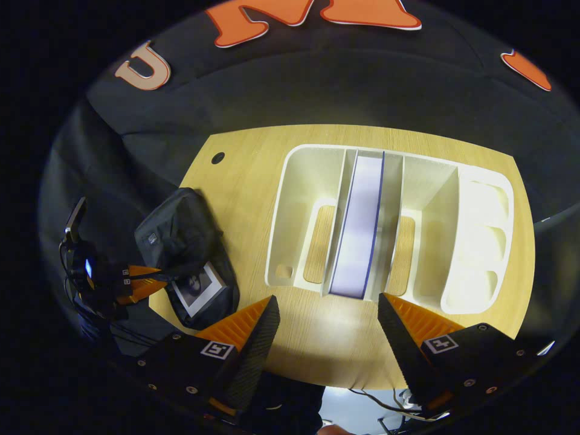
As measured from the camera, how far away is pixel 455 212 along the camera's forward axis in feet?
0.60

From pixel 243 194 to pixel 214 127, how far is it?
13.65 inches

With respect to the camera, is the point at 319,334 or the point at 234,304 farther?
the point at 234,304

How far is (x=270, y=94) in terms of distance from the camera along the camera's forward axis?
396 millimetres

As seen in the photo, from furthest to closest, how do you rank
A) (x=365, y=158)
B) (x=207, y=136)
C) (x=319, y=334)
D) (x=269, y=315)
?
(x=207, y=136) > (x=319, y=334) > (x=365, y=158) > (x=269, y=315)

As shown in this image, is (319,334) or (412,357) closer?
(412,357)

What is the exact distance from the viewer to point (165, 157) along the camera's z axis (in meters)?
0.78

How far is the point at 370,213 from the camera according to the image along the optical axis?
152 millimetres

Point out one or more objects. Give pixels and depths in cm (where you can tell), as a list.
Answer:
- white bookshelf (477, 241)
- black schoolbag (183, 241): 43.3 cm
- book (197, 287): 40.3 cm

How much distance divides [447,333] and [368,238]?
102 millimetres

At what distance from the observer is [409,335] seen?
6.9 cm

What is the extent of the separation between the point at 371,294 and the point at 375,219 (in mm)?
238

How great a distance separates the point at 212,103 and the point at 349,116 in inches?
15.87

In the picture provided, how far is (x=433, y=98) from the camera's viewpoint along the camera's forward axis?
0.24 metres

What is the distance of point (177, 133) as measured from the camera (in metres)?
0.65

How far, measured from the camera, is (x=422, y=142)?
387 millimetres

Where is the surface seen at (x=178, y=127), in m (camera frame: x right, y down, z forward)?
(-0.461, -0.401, 0.598)

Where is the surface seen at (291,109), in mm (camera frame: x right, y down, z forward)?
(-8, -331, 449)
